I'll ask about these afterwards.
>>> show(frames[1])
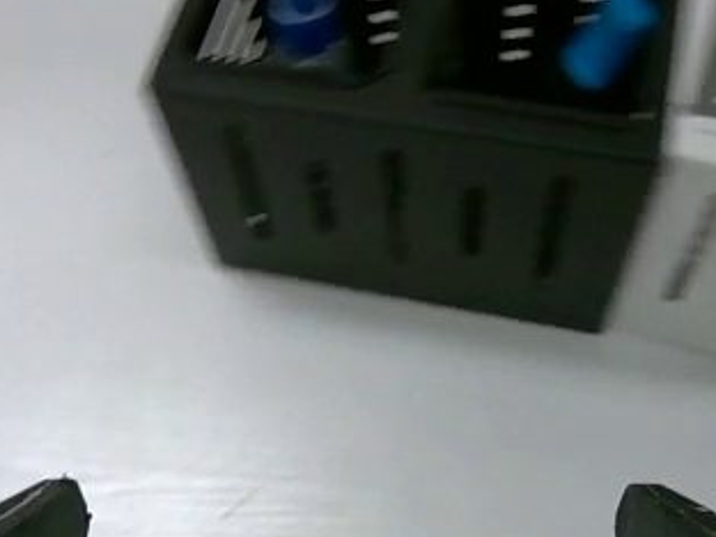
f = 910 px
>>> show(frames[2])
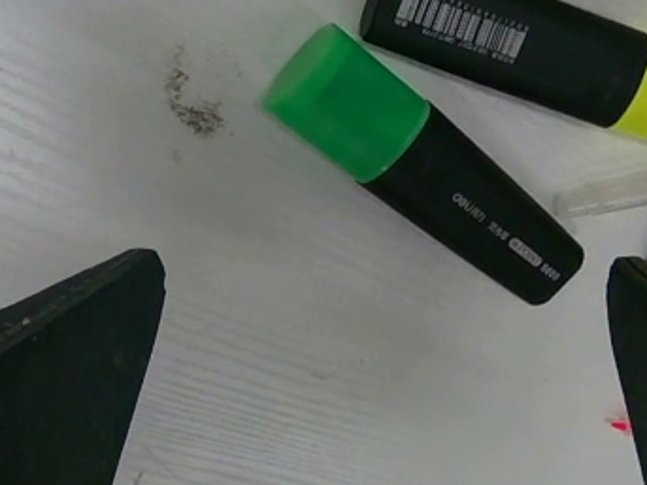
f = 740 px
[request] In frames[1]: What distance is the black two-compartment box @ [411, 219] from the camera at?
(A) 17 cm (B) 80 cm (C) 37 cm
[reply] C
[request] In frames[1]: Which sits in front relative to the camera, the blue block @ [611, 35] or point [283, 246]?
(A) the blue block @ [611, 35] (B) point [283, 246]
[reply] A
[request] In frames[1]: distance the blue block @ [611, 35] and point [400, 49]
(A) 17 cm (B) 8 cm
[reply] B
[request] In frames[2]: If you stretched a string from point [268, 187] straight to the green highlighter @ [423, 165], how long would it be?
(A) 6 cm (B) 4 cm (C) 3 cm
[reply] B
